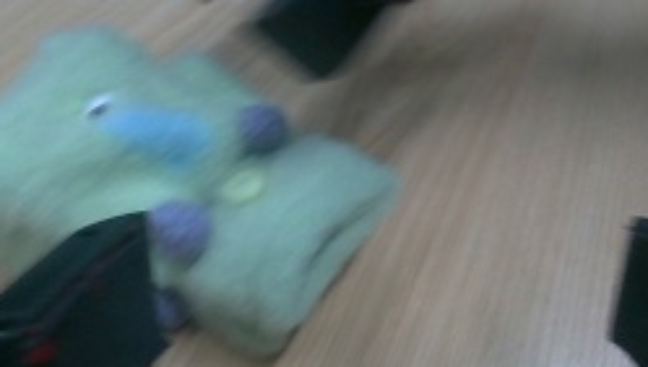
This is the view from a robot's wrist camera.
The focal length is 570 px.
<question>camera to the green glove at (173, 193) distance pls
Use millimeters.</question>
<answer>143 millimeters</answer>
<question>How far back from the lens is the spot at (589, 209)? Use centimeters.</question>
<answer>19.0 centimeters</answer>
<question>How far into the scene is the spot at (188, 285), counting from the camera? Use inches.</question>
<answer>5.6 inches</answer>
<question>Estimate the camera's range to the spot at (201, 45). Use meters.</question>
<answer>0.262 meters</answer>
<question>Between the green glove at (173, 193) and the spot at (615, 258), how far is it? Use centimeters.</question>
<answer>13.5 centimeters</answer>
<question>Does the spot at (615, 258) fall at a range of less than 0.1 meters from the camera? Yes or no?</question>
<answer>no</answer>
